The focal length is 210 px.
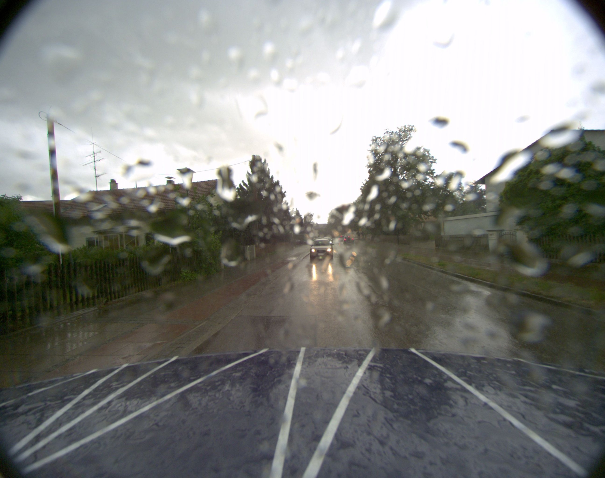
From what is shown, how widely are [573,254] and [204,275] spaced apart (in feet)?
45.7

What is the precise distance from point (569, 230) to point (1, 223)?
14850 mm

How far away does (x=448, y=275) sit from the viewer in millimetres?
8331

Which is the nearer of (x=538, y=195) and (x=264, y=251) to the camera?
(x=538, y=195)

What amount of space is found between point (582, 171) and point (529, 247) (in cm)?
312

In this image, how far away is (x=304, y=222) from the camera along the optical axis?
55.1 metres

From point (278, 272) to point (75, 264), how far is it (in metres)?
7.81

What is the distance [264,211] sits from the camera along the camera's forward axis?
22.3 meters

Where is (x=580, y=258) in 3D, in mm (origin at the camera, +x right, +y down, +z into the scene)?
(9609, 605, 7368)

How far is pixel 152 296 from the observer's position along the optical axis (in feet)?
20.3

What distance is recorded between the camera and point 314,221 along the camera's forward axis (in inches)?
2486

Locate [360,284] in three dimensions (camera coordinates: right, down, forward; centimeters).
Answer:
(193, 147, 719)

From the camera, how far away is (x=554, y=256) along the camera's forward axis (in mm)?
8148

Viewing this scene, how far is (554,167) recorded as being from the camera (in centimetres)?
817

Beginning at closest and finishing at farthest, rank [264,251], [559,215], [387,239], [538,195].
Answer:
[559,215]
[538,195]
[264,251]
[387,239]

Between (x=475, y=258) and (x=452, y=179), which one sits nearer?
(x=475, y=258)

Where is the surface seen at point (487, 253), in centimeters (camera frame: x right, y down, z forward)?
(986, 63, 1140)

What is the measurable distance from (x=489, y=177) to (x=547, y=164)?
20.3m

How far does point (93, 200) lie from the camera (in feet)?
64.2

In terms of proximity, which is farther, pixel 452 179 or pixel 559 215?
pixel 452 179

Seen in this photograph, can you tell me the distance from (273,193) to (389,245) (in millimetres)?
15586

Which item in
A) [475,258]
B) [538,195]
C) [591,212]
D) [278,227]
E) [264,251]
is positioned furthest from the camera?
[278,227]

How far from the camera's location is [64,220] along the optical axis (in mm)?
16374
